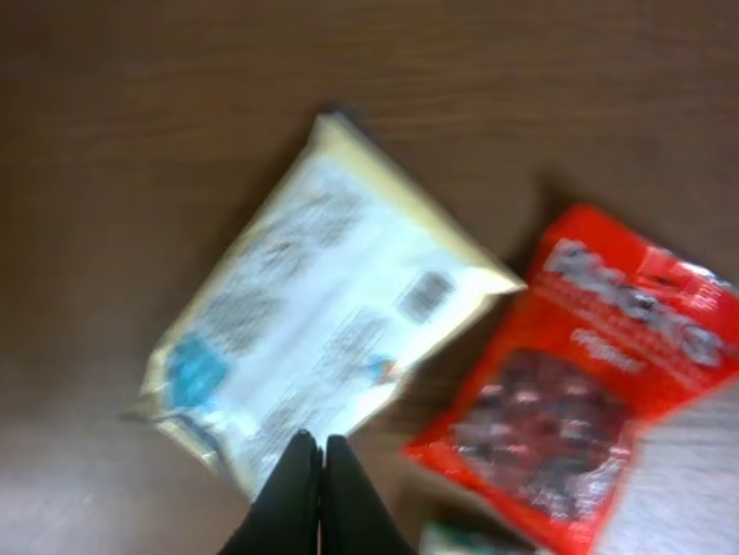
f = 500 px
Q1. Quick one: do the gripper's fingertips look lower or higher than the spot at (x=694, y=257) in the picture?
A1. The gripper's fingertips are lower in the picture.

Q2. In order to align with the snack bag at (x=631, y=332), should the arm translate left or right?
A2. The side of the gripper that the snack bag at (x=631, y=332) is on is the right.

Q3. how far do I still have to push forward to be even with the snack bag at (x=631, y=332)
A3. Looking down the gripper's axis, the fingertips are behind the snack bag at (x=631, y=332) by 13.6 centimeters.

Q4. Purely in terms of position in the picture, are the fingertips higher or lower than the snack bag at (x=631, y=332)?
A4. The fingertips are lower in the picture.

